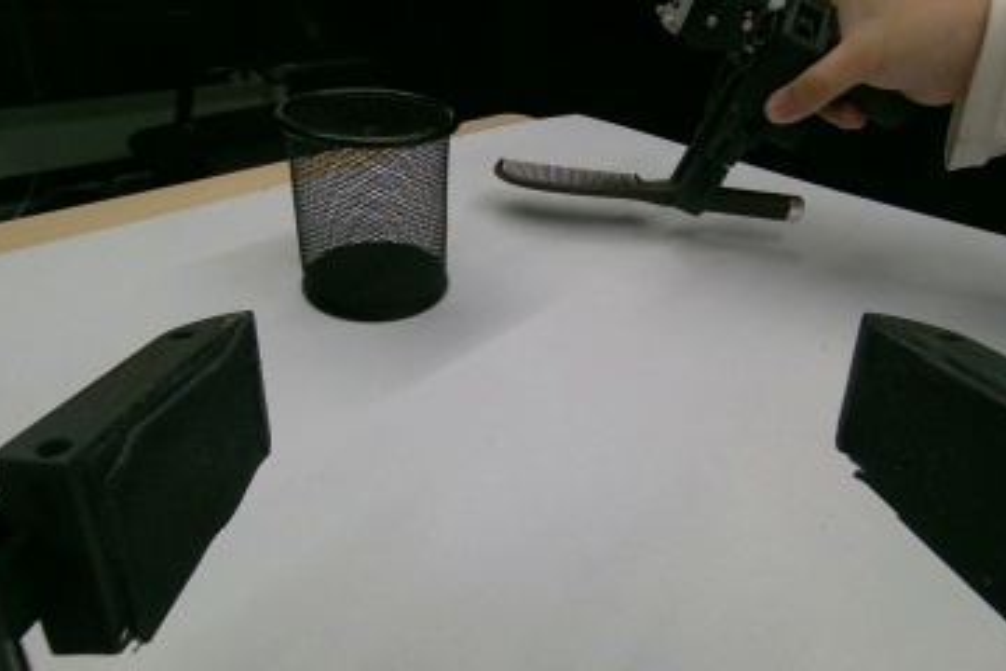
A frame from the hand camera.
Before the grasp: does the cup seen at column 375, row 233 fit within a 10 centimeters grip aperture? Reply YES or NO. YES
